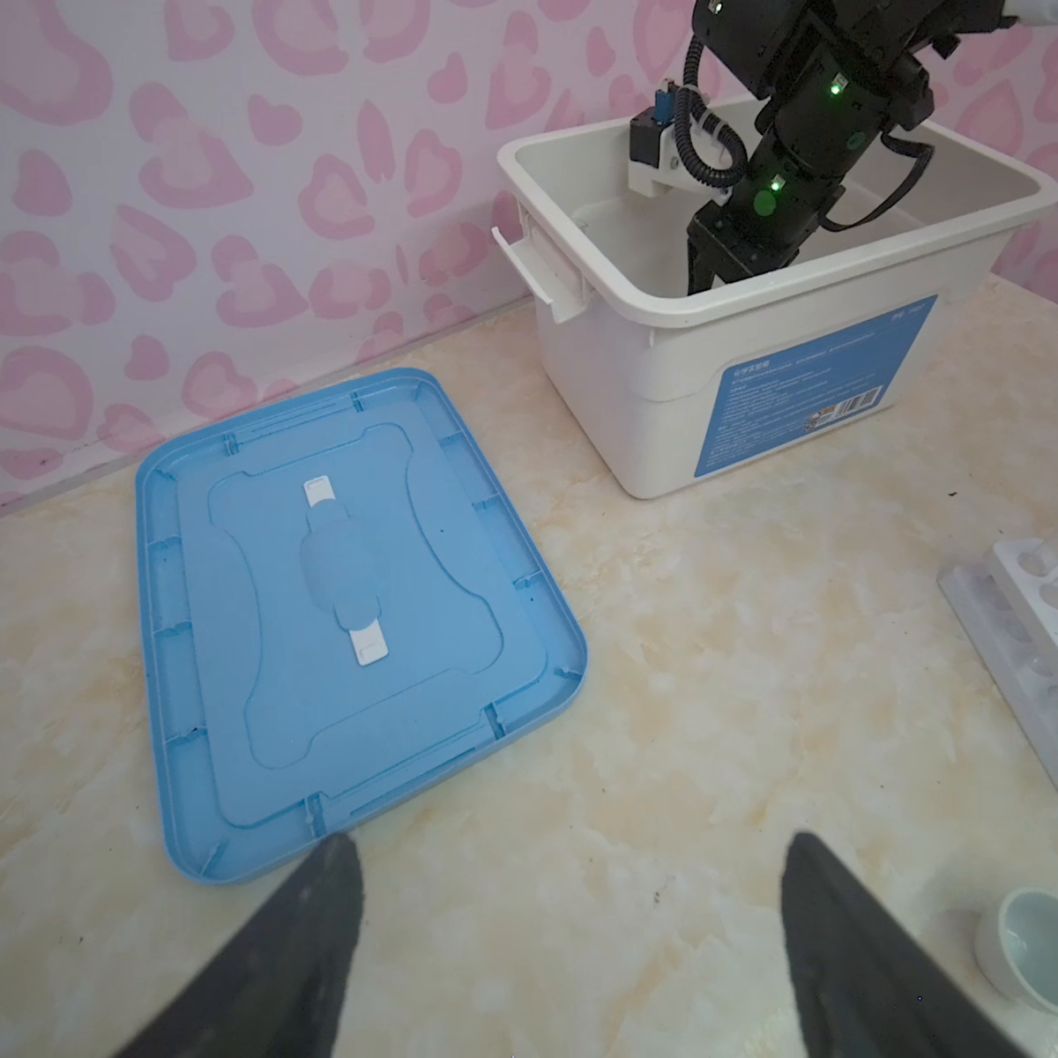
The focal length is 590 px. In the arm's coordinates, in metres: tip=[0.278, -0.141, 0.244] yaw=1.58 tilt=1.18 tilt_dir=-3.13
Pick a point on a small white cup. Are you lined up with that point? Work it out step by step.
Small white cup: at (1042, 960)
Going straight down, the gripper lands at: (560, 1003)
Offset right in the picture: about 0.220 m
Offset up in the picture: about 0.011 m
Picture right, in the arm's axes = (cos(yaw), sin(yaw)) = (cos(1.58), sin(1.58)) = (-0.009, 1.000)
Picture up, in the arm's axes = (-sin(yaw), cos(yaw)) = (-1.000, -0.009)
Move = offset right * picture right + offset up * picture up = 0.220 * (-0.009, 1.000) + 0.011 * (-1.000, -0.009) = (-0.013, 0.220) m
Target = tip + move = (0.278, -0.141) + (-0.013, 0.220) = (0.265, 0.079) m
Length of the move = sqrt((-0.013)^2 + 0.220^2) = 0.220 m
Lined up (within 0.02 m)? 0.220 >= 0.02, so no
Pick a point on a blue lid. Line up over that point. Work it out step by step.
Blue lid: at (361, 633)
Going straight down, the gripper lands at: (560, 1003)
Offset right in the picture: about -0.128 m
Offset up in the picture: about 0.180 m
Picture right, in the arm's axes = (cos(yaw), sin(yaw)) = (cos(1.58), sin(1.58)) = (-0.009, 1.000)
Picture up, in the arm's axes = (-sin(yaw), cos(yaw)) = (-1.000, -0.009)
Move = offset right * picture right + offset up * picture up = -0.128 * (-0.009, 1.000) + 0.180 * (-1.000, -0.009) = (-0.179, -0.130) m
Target = tip + move = (0.278, -0.141) + (-0.179, -0.130) = (0.099, -0.271) m
Length of the move = sqrt((-0.179)^2 + (-0.130)^2) = 0.221 m
Lined up already (within 0.02 m)? 0.221 >= 0.02, so no
